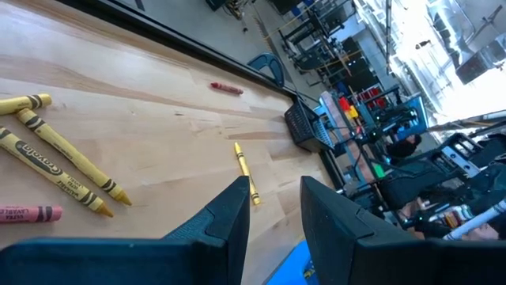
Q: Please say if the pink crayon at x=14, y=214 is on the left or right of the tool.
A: left
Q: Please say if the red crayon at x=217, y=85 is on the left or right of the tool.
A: left
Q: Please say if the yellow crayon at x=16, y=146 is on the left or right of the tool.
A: left
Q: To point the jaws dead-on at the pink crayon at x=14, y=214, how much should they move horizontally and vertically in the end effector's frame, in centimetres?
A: left by 14.0 centimetres; down by 2.6 centimetres
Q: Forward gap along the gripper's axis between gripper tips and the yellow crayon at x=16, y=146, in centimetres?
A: 4.5 centimetres
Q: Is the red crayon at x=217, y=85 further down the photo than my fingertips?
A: no
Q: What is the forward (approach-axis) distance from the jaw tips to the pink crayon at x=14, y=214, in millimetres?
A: 19 millimetres
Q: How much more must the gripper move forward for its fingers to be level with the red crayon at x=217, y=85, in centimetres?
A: 32.2 centimetres
